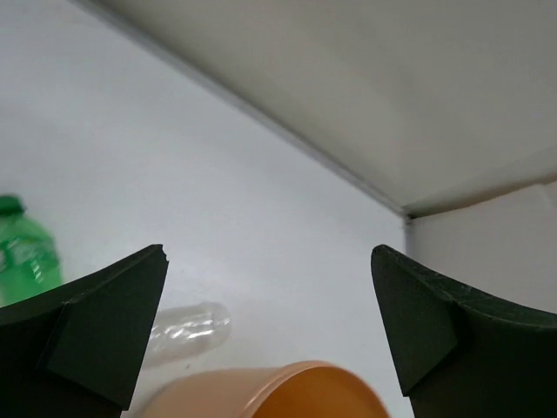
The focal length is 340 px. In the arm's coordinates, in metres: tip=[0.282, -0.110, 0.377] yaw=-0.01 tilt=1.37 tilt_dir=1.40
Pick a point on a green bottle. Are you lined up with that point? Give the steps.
Green bottle: pixel (30, 263)
Going straight down, the gripper lands at: (85, 325)
Gap right in the image ≈ -0.075 m
Gap up in the image ≈ 0.052 m
Image right, in the arm's axes = (cos(yaw), sin(yaw)) = (cos(-0.01), sin(-0.01)) = (1.000, -0.010)
Image up, in the arm's axes = (-sin(yaw), cos(yaw)) = (0.010, 1.000)
Move = gap right × image right + gap up × image up = -0.075 × (1.000, -0.010) + 0.052 × (0.010, 1.000) = (-0.074, 0.053) m
Goal = tip + move = (0.282, -0.110) + (-0.074, 0.053) = (0.208, -0.057) m
Length of the move = √((-0.074)² + 0.053²) = 0.091 m
Lined up (within 0.02 m)? 0.091 ≥ 0.02, so no
